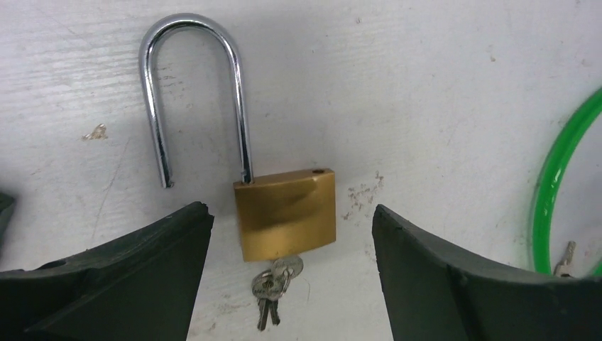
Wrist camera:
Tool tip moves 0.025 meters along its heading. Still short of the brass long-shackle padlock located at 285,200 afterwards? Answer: no
